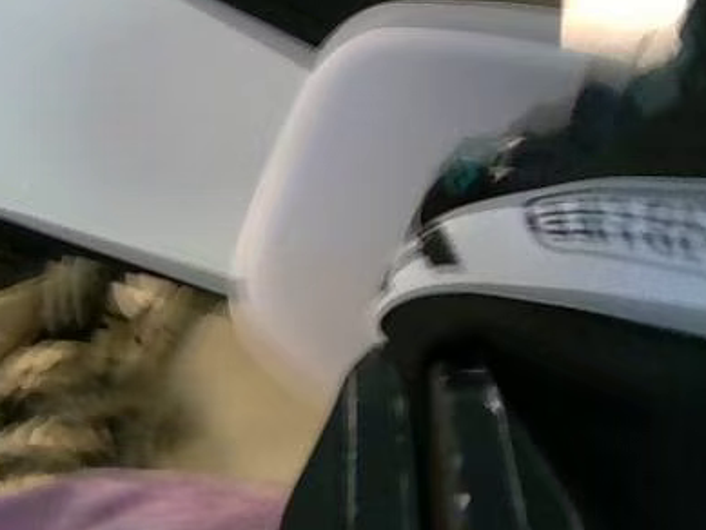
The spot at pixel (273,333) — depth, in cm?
50.2
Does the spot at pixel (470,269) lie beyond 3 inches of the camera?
Yes.
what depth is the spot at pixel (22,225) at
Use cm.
85.8
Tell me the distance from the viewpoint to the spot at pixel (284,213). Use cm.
52.1
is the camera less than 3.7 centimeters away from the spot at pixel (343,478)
No.
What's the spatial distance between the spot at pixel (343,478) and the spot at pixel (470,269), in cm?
4.3
